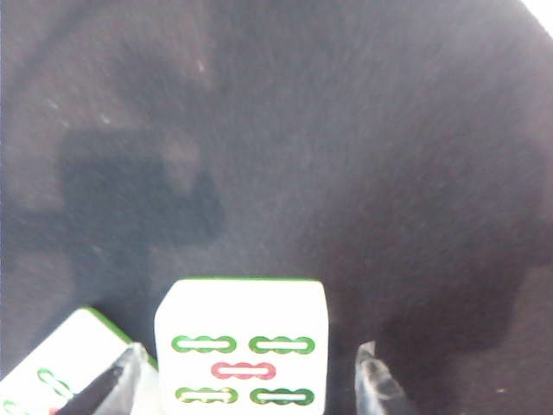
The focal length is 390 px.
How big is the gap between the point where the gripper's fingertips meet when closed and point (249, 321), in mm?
10

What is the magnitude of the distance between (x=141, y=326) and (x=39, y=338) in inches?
1.32

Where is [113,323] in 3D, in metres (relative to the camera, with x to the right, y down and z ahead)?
(-0.052, 0.036, 0.122)

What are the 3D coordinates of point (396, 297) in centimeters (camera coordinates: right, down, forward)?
(3.4, 2.7, 11.7)

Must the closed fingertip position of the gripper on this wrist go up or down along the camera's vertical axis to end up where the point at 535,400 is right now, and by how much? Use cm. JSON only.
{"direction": "down", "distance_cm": 2.4}

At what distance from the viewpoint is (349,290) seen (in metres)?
0.117

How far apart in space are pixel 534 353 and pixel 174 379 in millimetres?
107

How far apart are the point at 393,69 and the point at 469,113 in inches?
0.92

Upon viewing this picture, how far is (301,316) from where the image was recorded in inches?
3.91

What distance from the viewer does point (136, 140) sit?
10.8 cm

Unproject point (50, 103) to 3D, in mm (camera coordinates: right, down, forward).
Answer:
(-63, -28, 106)

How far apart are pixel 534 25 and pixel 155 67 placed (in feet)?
0.317

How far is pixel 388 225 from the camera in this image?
112 mm

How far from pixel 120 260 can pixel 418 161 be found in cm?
9.0

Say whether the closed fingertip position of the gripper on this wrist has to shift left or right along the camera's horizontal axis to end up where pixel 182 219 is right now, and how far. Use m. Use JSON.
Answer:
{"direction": "left", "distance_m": 0.020}

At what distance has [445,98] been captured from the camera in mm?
103

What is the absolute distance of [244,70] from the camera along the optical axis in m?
0.102

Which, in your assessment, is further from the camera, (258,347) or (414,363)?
(414,363)

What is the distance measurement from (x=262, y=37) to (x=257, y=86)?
12 mm

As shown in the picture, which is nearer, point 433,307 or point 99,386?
point 99,386

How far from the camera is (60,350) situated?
0.117 metres

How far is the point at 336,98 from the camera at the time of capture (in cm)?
10.3

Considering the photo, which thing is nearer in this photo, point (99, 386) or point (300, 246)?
point (99, 386)

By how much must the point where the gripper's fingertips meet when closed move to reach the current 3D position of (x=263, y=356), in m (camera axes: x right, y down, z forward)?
(0.004, 0.000, 0.005)

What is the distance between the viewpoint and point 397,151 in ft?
0.349
